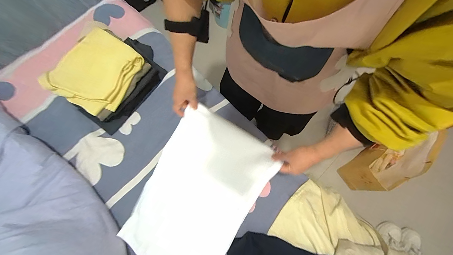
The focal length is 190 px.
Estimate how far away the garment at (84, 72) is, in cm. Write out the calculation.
Opposite edges: (61, 57), (123, 98)
Real size ≈ 25.9 cm
Size in the image = √((123 - 61)² + (98 - 57)²) = 74 px
Distance from the camera = focal length × real size / size in the image = 190 × 25.9 / 74 = 66.5 cm
